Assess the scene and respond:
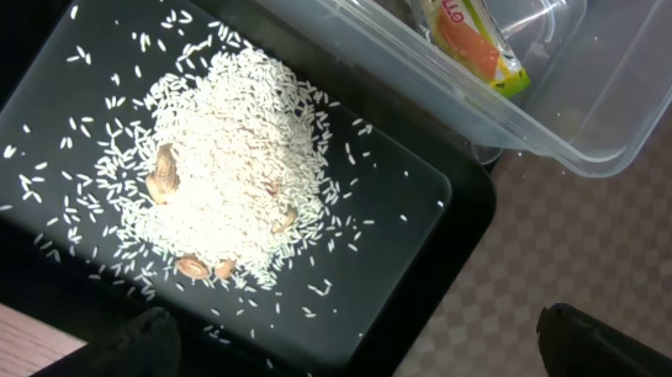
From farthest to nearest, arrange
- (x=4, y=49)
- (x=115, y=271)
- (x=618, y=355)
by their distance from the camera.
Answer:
(x=115, y=271) > (x=4, y=49) > (x=618, y=355)

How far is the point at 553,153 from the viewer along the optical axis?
6.54 inches

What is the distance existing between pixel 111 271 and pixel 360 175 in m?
0.16

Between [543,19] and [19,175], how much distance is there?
332mm

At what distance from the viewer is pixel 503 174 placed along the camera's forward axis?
268mm

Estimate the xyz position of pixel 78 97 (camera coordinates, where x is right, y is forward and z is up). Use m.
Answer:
(-0.144, 0.230, 0.051)

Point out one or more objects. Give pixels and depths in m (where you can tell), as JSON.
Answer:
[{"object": "green-and-orange wrapper", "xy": [470, 26], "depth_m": 0.235}, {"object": "clear tub", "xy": [599, 112]}, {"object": "black tray", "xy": [427, 248], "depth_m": 0.264}]

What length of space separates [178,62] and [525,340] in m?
0.30

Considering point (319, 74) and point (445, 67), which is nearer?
point (445, 67)

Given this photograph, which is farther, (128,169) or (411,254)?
(411,254)

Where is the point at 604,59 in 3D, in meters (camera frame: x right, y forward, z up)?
(0.146, 0.208, 0.070)

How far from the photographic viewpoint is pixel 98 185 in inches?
9.28

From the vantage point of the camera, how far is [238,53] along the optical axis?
23.7 centimetres

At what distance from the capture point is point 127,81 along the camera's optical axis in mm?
232

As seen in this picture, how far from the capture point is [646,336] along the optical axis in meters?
0.30

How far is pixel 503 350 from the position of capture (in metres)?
0.28

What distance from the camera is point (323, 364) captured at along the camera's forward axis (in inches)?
10.49

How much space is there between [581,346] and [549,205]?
0.23 metres
